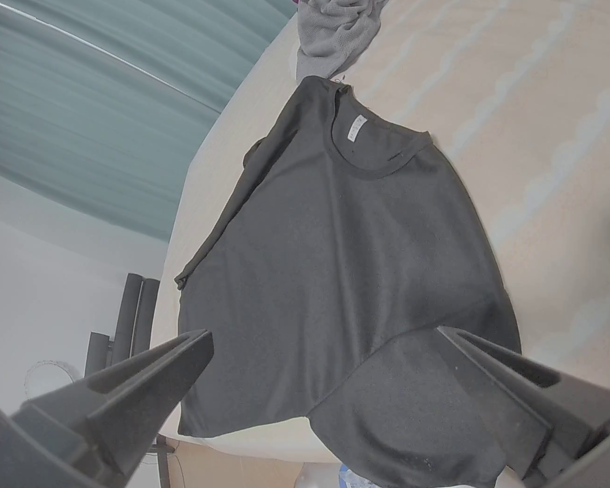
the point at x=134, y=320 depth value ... 1.9 meters.
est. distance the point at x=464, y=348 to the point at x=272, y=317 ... 0.2 meters.
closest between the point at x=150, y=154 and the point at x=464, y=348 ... The point at x=464, y=348.
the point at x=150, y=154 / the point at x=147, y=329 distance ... 1.5 meters.
